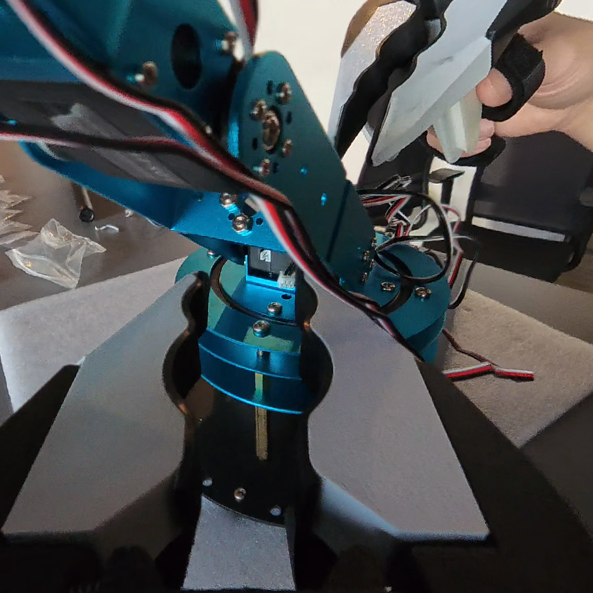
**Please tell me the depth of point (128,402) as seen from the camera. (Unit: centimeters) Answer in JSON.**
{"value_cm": 8.2}

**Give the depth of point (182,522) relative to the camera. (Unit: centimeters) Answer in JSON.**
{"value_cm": 7.1}

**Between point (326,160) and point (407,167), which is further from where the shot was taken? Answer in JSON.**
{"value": "point (407,167)"}

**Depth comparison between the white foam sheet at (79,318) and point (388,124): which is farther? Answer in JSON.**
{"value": "white foam sheet at (79,318)"}

